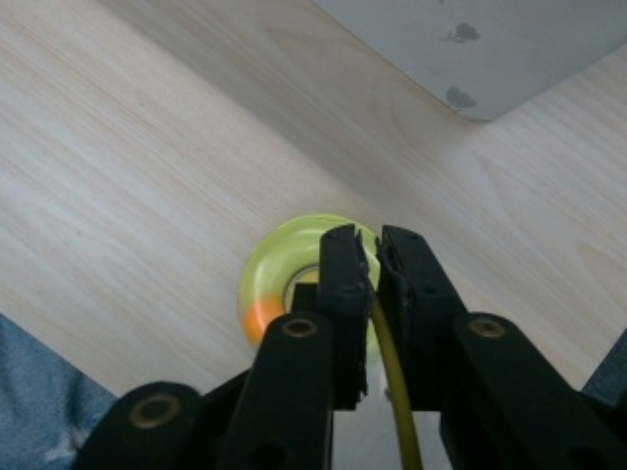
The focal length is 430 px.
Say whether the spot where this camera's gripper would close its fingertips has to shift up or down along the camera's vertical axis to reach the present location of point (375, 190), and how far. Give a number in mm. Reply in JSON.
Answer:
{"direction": "up", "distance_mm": 36}

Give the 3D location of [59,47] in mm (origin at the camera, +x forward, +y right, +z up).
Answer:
(267, -156, 116)

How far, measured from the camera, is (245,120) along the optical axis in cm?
26.6

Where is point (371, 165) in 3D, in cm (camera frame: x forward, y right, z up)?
(26.6, 3.7, 4.4)

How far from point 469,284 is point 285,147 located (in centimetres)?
14.5

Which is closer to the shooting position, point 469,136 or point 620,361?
point 469,136

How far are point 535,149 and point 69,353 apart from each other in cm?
32.1

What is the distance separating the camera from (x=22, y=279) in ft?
0.88

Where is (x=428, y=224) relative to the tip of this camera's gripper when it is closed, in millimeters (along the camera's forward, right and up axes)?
(155, 59, 15)

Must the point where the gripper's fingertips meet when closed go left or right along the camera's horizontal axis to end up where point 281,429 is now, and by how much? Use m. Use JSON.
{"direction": "left", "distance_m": 0.017}

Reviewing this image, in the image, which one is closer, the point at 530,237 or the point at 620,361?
the point at 530,237

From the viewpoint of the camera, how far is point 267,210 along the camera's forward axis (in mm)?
267

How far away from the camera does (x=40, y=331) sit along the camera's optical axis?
0.27 meters

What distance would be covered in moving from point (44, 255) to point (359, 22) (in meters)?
0.24

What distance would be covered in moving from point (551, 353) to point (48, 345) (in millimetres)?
318

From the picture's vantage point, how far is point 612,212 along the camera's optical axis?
267mm

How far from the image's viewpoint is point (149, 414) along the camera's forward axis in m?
0.06

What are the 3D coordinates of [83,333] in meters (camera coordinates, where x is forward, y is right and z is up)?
(0.268, -0.143, -0.061)

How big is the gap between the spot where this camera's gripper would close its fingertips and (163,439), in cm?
7.0

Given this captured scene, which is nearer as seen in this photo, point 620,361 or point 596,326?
point 596,326

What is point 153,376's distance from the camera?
268 mm

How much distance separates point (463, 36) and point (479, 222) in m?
0.12

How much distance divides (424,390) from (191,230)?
0.693ft

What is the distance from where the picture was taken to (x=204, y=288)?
267mm

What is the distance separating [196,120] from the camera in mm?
266
